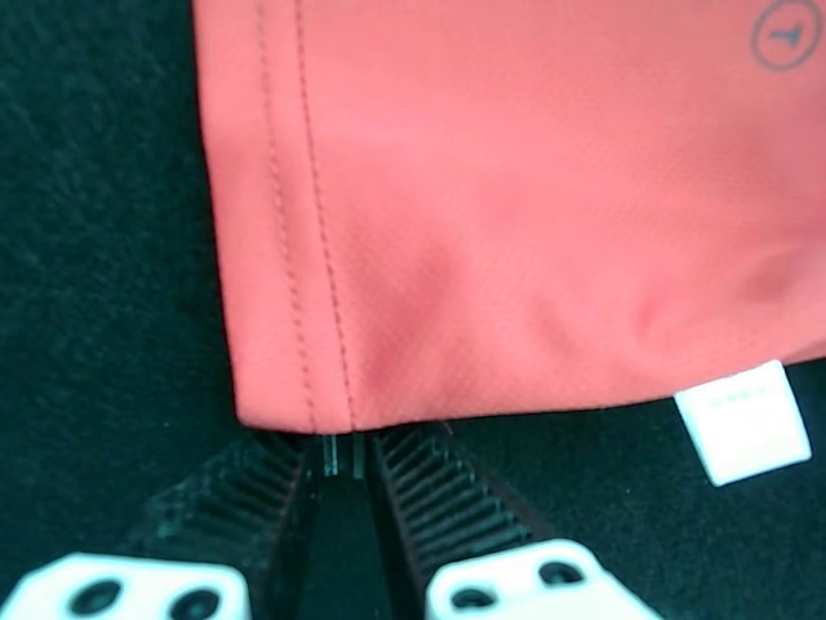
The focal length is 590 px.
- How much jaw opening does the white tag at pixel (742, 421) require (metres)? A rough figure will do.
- 0.02m
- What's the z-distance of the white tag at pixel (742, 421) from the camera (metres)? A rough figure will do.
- 0.12m
